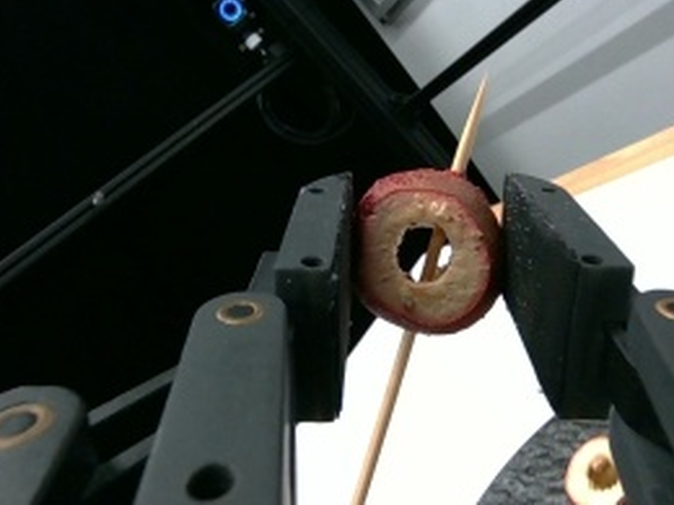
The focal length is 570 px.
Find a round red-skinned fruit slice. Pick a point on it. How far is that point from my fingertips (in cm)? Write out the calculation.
Where the fingertips would meet: at (429, 226), depth: about 11.2 cm
Round red-skinned fruit slice: at (418, 200), depth: about 10.7 cm
Forward = object depth - fingertip depth = 10.7 - 11.2 = -0.5 cm
Right of the fingertips: about -0.2 cm
Down from the fingertips: about -0.5 cm
Straight-line distance = sqrt(forward^2 + right^2 + down^2) = sqrt((-0.5)^2 + (-0.2)^2 + (-0.5)^2) = 0.7 cm
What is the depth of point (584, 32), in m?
1.558
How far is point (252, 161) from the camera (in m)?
1.532
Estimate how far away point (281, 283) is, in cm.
7.5
